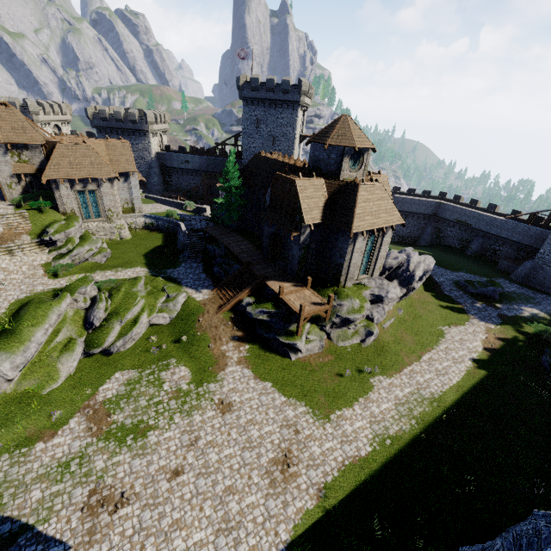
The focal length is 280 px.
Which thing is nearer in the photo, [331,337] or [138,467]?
[138,467]

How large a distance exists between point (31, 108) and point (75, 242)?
3903 centimetres

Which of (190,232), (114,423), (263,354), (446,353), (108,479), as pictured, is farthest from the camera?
(190,232)

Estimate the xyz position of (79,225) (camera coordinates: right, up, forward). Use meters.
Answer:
(-21.39, 5.50, 30.09)

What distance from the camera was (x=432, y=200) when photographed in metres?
50.4

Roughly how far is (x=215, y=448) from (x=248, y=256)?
18472mm

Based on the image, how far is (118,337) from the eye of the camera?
866 inches

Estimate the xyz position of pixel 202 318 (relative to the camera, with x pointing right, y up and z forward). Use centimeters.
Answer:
(-652, -390, 2469)

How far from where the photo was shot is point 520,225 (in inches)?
1625

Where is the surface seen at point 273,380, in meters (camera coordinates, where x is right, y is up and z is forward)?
(-0.16, -8.08, 21.11)

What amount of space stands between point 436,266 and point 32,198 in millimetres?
52696

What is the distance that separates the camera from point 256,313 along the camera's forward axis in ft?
78.1

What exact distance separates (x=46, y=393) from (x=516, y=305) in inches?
1874

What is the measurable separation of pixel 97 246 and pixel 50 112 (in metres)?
42.7

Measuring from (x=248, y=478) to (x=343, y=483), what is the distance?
5.40m

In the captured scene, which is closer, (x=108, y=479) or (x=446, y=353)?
(x=108, y=479)

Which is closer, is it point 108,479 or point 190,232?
point 108,479

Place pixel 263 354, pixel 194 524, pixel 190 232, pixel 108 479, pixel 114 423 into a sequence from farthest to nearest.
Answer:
pixel 190 232
pixel 263 354
pixel 114 423
pixel 108 479
pixel 194 524

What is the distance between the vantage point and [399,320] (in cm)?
2747

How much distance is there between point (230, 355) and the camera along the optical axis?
2278cm

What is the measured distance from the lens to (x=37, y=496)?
548 inches

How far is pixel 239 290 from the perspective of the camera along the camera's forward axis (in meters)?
26.3

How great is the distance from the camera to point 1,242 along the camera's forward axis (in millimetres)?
26734
